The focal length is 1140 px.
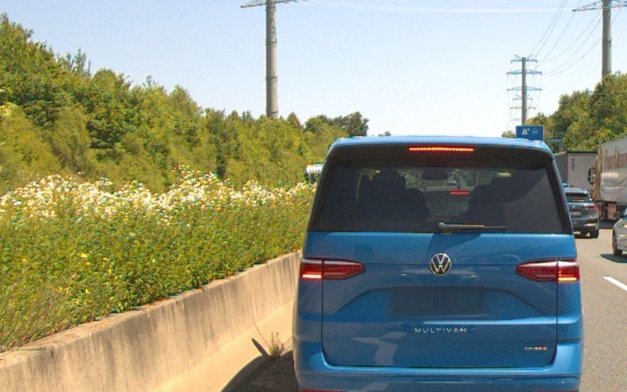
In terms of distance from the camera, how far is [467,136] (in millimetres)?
7488

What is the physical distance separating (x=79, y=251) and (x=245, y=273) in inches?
145

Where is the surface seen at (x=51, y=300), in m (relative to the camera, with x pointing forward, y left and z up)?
(5.58, 1.23, -0.47)

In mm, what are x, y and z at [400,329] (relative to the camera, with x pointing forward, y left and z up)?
(6899, -525, -771)

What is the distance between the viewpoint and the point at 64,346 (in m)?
5.73

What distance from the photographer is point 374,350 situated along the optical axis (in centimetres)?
694

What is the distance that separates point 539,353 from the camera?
6850 mm

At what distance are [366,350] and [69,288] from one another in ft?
6.10

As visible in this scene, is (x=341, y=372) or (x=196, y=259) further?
(x=196, y=259)

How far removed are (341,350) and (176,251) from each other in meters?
1.68

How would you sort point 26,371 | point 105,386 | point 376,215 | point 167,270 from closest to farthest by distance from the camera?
point 26,371
point 105,386
point 376,215
point 167,270

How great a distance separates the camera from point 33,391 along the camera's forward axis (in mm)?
5180

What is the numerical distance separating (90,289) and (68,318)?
327 millimetres

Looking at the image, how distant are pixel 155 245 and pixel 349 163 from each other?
1328 mm

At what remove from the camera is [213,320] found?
8.84 meters

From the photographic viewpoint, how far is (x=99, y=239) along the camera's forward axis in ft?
23.6

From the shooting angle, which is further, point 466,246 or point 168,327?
point 168,327

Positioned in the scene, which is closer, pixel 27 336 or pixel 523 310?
pixel 27 336

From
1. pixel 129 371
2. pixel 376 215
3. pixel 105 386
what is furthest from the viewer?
pixel 376 215

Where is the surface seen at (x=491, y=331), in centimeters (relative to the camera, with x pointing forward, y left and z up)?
(685, -108, -78)

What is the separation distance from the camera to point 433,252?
6.90 meters

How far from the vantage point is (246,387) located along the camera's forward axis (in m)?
9.09

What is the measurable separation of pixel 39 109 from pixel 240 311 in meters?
71.8
